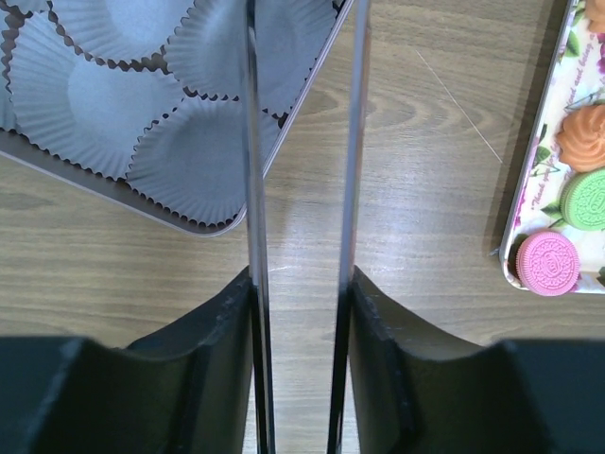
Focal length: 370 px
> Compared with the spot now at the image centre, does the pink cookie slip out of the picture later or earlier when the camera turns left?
Earlier
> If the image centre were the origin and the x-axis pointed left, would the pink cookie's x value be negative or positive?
Negative
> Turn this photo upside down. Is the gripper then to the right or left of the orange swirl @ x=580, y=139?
Right
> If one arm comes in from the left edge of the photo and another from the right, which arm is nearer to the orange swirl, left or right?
Right
